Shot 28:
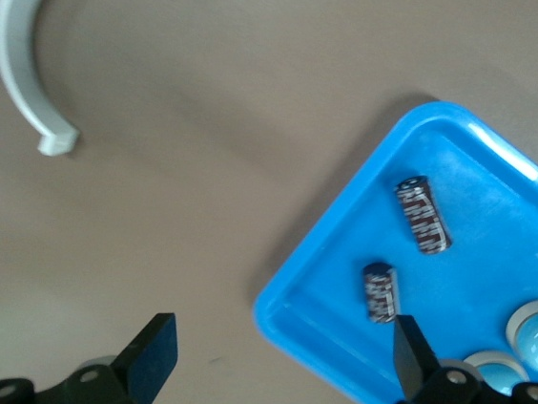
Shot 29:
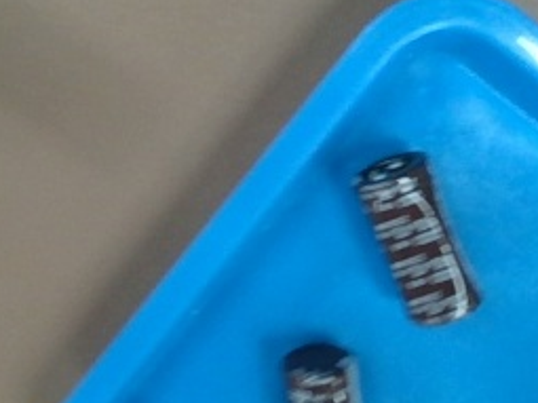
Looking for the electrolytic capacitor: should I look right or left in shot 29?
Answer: right
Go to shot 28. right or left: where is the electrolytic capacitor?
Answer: right
